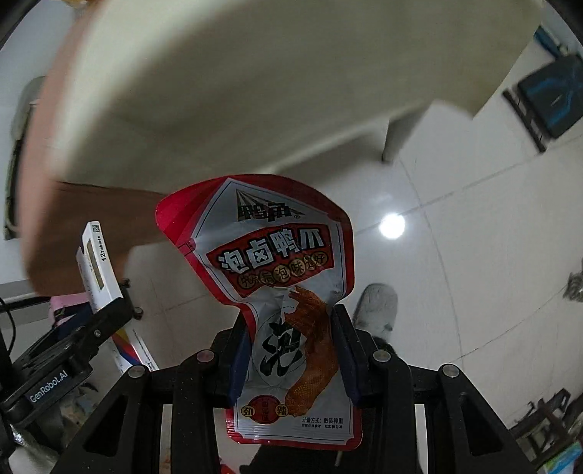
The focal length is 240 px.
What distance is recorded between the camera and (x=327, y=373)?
0.09 metres

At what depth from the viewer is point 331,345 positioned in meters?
0.10

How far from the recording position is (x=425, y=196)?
0.67 metres

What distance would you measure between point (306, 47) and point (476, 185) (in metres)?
0.79

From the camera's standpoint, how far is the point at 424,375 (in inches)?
2.36

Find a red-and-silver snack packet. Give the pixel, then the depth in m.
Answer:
[273,296], 0.099 m

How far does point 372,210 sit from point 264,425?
0.71m

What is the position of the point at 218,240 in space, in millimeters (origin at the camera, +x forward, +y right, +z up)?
(92, -29, -1)

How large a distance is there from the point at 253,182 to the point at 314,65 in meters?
0.12

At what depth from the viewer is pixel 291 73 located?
0.15m

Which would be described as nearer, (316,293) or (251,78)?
(316,293)

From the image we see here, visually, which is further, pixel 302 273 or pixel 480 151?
pixel 480 151

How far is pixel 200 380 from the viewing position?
0.197ft

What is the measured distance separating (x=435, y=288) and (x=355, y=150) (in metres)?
0.52

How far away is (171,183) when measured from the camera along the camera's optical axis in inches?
9.25

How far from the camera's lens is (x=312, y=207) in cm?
9.7

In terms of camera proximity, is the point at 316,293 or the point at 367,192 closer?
the point at 316,293

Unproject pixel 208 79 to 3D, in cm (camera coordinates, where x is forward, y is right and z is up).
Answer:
(12.5, -5.5, 10.5)
